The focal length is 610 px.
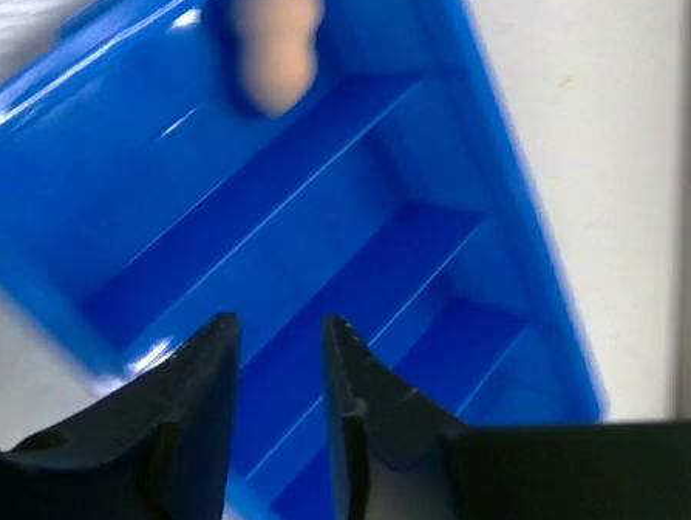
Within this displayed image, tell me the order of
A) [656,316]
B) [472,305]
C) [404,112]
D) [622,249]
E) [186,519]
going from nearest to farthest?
[186,519], [404,112], [472,305], [622,249], [656,316]

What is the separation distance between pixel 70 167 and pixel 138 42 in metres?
0.087

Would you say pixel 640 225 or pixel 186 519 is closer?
pixel 186 519

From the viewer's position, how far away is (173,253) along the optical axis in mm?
247

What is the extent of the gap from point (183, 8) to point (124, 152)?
90 millimetres

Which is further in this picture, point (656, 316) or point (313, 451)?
point (656, 316)

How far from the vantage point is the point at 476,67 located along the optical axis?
250 mm

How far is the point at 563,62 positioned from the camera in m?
0.422

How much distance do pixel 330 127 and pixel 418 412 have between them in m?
0.204

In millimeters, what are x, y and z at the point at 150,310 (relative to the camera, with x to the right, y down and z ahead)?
(-73, 19, 222)

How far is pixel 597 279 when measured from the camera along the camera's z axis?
0.516 meters

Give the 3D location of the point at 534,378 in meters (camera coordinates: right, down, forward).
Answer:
(0.122, 0.077, 0.402)

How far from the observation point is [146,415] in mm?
83

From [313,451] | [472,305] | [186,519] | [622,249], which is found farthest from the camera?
[622,249]

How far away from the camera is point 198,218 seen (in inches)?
10.29

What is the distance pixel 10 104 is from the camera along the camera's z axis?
14.7cm

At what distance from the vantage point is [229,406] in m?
0.133

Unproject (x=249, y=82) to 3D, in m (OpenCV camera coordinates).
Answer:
(-0.043, -0.078, 0.264)

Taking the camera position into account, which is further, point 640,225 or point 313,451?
point 640,225

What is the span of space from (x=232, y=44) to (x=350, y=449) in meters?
0.230

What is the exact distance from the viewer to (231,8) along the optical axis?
0.255 m

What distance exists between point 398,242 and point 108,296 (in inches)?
6.00

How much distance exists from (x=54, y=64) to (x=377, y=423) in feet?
0.427
